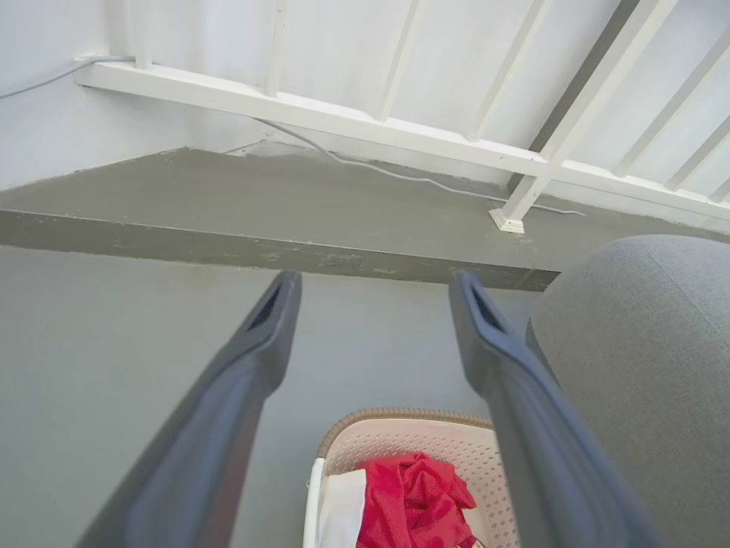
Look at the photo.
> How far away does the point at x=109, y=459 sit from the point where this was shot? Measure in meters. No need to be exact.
0.43 m
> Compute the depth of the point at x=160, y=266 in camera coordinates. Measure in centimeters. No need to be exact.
63 cm
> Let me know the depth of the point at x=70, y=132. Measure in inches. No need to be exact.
22 in
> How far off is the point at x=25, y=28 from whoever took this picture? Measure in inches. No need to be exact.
17 in
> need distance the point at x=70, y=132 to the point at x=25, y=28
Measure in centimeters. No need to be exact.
16 cm
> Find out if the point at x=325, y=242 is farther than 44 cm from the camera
Yep
